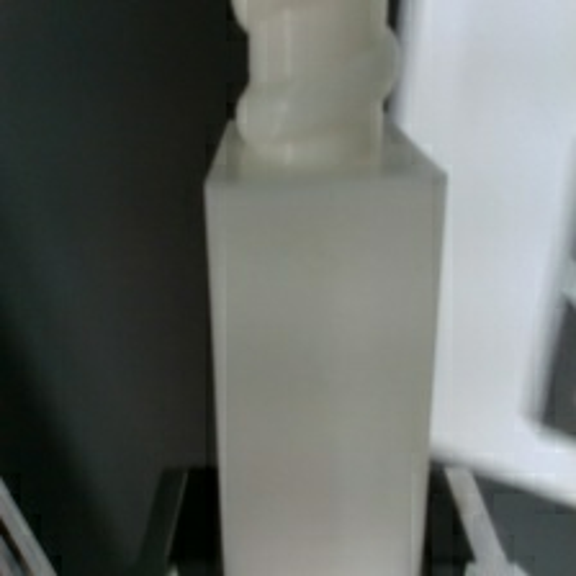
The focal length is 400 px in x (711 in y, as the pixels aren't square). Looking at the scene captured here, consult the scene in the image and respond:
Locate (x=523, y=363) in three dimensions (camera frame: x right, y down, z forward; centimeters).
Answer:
(7.8, 1.5, 13.8)

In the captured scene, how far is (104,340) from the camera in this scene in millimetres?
140

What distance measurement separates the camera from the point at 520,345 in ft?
0.447

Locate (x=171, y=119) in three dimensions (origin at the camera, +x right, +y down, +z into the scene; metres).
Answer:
(-0.037, -0.028, 0.125)

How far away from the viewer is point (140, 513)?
0.504ft

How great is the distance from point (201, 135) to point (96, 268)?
44 millimetres

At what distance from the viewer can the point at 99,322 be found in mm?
138

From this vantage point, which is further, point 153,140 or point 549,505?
point 549,505

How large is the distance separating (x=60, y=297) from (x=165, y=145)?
4.8cm

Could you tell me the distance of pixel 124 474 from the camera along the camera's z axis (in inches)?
5.92

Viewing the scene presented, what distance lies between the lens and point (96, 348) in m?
0.140

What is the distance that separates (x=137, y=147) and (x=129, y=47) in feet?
0.055

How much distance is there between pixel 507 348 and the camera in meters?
0.137

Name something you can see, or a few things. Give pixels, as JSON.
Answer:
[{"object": "white square leg", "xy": [320, 361]}]

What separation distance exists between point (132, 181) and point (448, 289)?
0.103 meters

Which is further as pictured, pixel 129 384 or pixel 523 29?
pixel 129 384

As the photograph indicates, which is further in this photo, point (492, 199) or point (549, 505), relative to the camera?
point (549, 505)

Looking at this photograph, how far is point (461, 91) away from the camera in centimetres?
12.0
